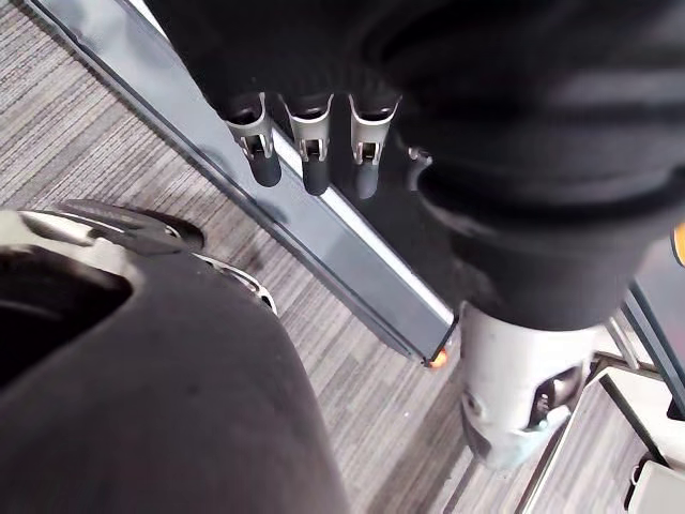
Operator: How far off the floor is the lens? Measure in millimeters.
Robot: 627
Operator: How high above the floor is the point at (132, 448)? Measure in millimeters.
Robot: 540
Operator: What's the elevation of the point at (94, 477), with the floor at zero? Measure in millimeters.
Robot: 548
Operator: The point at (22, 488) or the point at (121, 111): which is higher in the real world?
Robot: point at (22, 488)
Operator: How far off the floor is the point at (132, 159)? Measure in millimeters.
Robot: 0
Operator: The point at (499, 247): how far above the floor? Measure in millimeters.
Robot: 579
